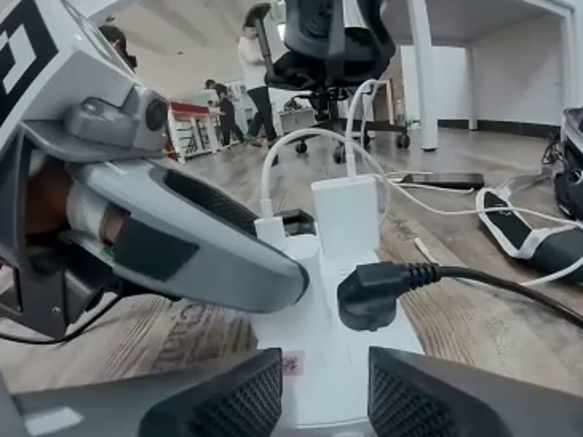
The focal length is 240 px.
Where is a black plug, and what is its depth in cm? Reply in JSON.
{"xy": [366, 299], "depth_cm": 12.4}
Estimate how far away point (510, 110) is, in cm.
136.6
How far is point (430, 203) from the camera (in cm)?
37.6
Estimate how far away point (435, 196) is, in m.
0.40
